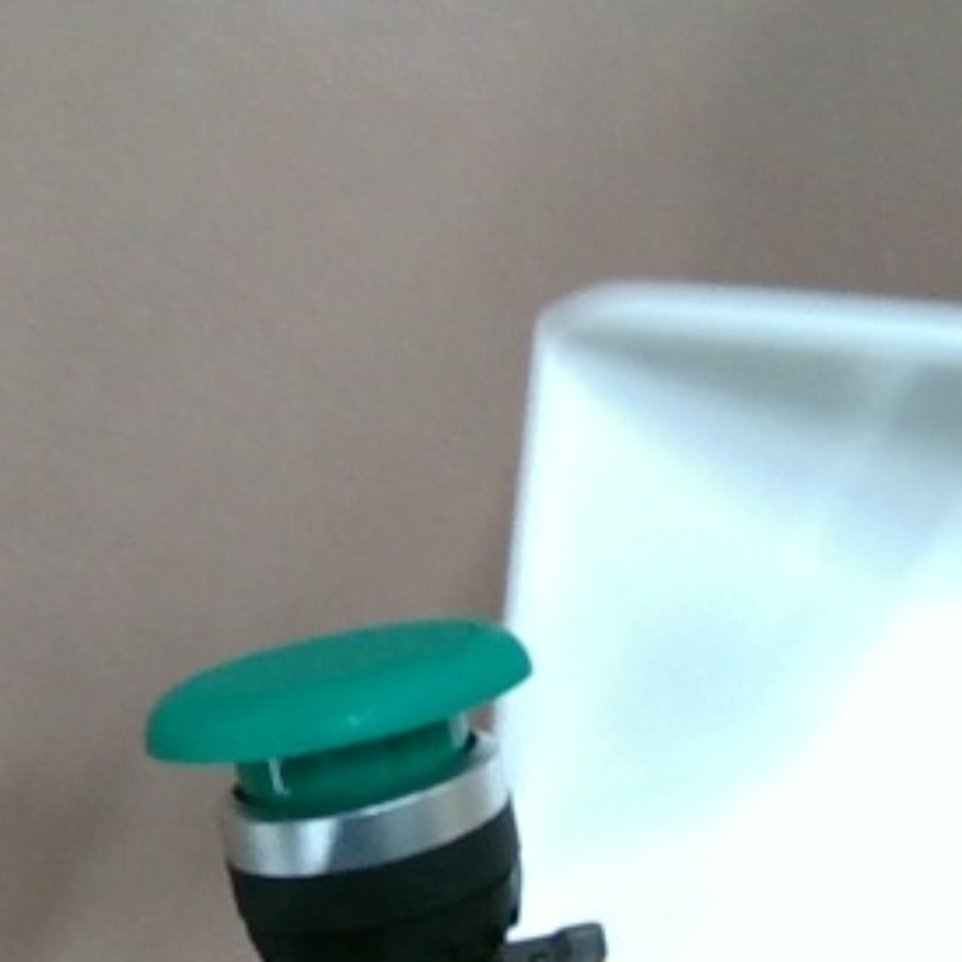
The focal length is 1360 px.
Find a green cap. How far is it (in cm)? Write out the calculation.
Position in the image: (334, 722)
Edges: (157, 758), (514, 687)
Size in the image = sqrt((514 - 157)**2 + (758 - 687)**2) = 364 px
Physical size ~ 3.7 cm
Depth = focal length * physical size / size in the image = 1360 * 3.7 / 364 = 13.8 cm
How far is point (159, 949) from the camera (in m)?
0.317
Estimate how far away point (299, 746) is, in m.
0.131
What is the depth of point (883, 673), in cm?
29.1
